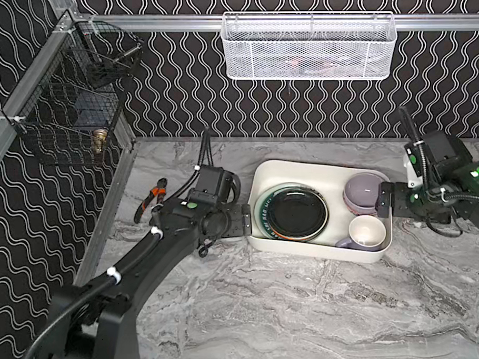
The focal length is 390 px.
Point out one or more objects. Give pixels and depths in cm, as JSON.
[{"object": "white wire mesh basket", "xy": [357, 50], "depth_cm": 96.3}, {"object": "orange black pliers", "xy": [162, 181], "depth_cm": 111.2}]
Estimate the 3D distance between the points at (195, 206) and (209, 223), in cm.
3.5
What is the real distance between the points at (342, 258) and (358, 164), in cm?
32.4
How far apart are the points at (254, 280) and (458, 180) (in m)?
0.560
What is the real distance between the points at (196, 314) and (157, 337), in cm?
9.3
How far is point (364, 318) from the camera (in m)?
0.880
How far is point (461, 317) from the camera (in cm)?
88.3
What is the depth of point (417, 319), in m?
0.882
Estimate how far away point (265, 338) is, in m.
0.857
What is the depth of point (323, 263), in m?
0.964
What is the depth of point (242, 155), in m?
1.191
